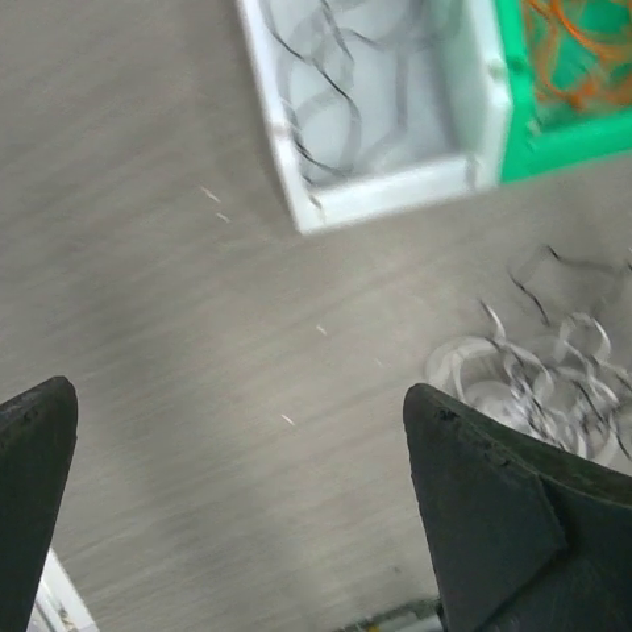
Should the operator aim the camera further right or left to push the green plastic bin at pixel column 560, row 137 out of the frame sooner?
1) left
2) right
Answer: 1) left
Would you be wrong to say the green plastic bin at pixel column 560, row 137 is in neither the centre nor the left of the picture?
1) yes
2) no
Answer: 2) no
